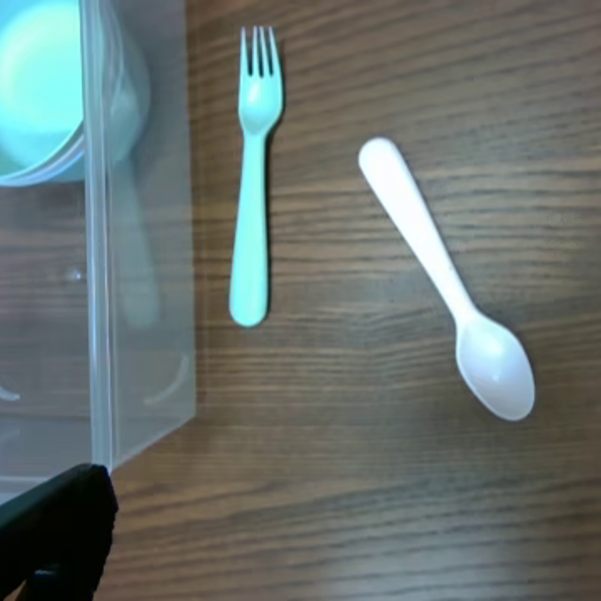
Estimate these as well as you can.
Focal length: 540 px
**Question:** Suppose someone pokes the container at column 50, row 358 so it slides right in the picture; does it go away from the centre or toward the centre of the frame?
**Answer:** Toward the centre.

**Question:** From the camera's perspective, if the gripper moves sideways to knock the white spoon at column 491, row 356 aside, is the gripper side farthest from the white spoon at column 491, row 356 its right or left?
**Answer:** Left.

